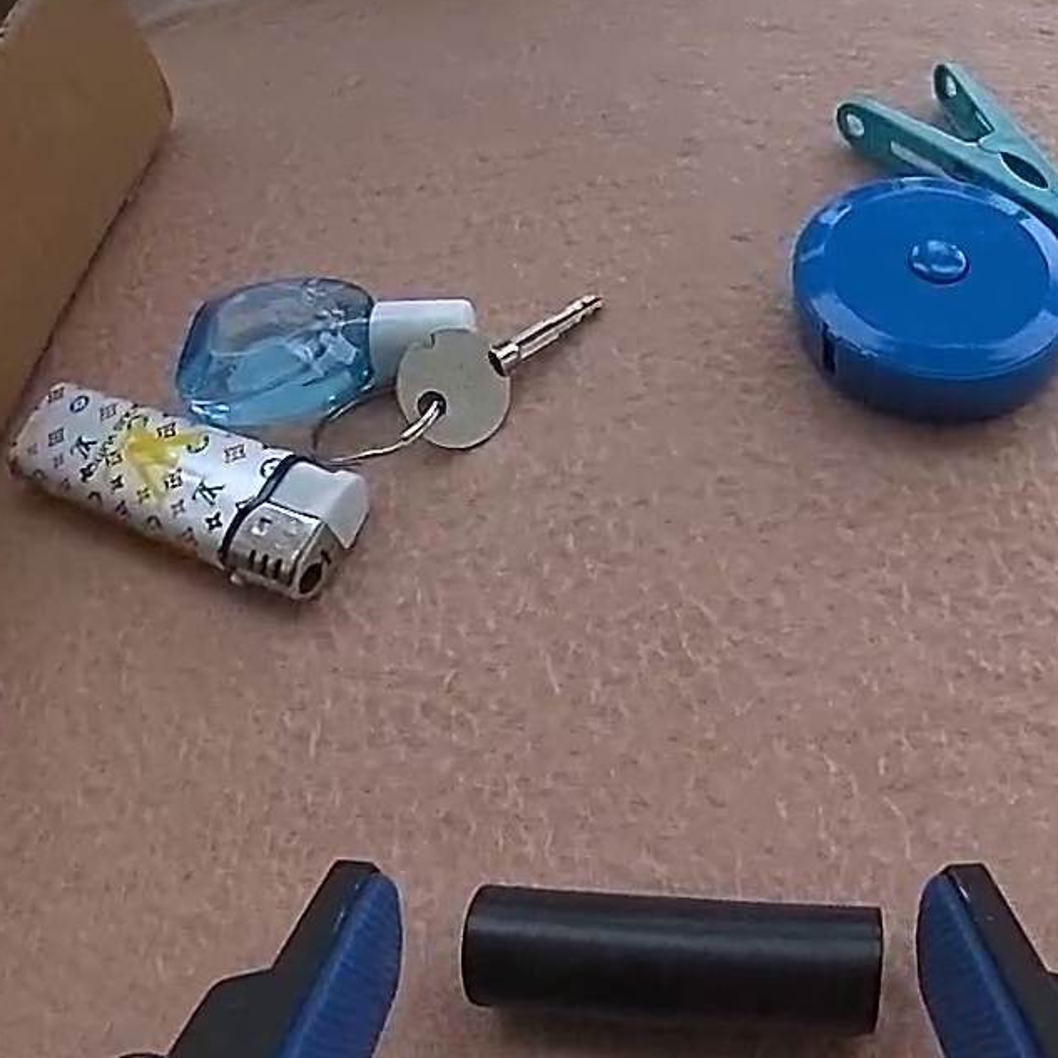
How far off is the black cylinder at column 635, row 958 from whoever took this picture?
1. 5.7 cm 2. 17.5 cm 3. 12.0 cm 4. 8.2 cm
3. 12.0 cm
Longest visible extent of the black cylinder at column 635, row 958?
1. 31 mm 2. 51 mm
2. 51 mm
